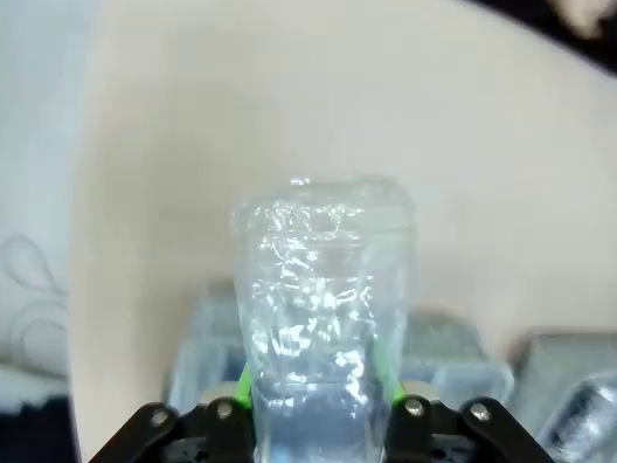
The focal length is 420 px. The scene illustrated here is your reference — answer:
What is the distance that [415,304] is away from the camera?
0.377 meters

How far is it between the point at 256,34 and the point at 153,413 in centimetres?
26.9

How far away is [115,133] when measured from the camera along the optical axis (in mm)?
297

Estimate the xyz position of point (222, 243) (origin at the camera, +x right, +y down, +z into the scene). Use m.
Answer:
(-0.069, 0.010, 0.335)

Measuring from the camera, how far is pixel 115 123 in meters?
0.294

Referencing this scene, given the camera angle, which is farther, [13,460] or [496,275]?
[13,460]

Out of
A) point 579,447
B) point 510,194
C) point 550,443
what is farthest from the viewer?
point 550,443

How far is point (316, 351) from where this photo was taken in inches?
4.79

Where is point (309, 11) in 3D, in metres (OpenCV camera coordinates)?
(0.002, -0.164, 0.288)

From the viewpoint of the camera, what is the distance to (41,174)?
108.3 cm

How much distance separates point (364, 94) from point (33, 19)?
1178 mm

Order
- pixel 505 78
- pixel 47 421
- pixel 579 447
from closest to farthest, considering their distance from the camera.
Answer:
pixel 505 78 < pixel 579 447 < pixel 47 421

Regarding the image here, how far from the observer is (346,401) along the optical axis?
0.119 metres

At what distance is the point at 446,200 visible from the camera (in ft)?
1.147

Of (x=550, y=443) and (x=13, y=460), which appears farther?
(x=13, y=460)

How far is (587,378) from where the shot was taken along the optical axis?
0.328 m

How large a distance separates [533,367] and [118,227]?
0.415 meters

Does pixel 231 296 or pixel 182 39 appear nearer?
pixel 182 39

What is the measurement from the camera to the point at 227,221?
33.0 centimetres

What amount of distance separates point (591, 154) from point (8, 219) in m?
1.428

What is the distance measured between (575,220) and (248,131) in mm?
330

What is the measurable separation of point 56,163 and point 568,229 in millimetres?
1239

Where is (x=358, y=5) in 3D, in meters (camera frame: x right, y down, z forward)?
(0.039, -0.172, 0.290)
